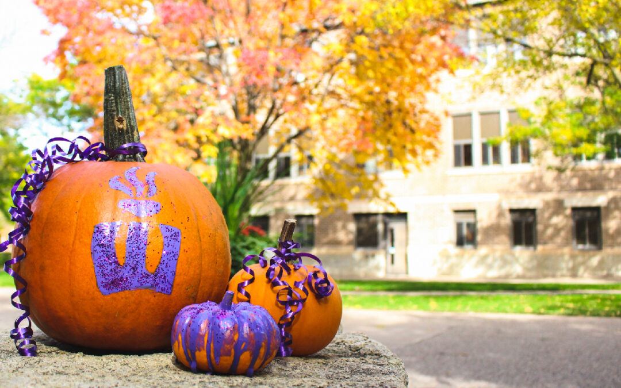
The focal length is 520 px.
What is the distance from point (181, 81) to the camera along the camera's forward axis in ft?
41.5

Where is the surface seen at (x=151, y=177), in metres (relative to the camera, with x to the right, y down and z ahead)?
(-0.78, -0.08, 2.55)

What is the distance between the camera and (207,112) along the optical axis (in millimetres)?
11266

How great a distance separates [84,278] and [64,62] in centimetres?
1031

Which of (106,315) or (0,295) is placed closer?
(106,315)

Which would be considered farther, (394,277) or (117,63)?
(394,277)

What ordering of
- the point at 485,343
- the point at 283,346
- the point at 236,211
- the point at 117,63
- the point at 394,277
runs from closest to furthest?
the point at 283,346 < the point at 236,211 < the point at 485,343 < the point at 117,63 < the point at 394,277

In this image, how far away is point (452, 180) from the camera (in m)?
22.6

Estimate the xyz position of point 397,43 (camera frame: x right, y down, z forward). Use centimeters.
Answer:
(200, -345, 1188)

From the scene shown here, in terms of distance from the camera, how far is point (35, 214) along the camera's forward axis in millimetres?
2492

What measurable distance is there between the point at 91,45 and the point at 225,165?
6138 mm

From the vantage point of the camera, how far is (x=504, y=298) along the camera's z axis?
498 inches

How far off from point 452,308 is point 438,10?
6.44 meters

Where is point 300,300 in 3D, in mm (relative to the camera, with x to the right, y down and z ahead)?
(-51, 537, 2596)

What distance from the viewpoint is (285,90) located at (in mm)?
11352

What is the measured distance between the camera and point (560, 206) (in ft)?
70.0

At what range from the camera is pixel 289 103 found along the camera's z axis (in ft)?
37.9

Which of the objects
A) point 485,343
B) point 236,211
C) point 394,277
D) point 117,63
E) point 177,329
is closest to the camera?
point 177,329

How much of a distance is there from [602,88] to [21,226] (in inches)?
572

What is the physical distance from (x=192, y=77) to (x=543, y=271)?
16.1 meters

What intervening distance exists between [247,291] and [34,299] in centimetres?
102

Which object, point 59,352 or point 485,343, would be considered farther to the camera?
point 485,343

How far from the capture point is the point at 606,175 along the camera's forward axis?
69.4ft
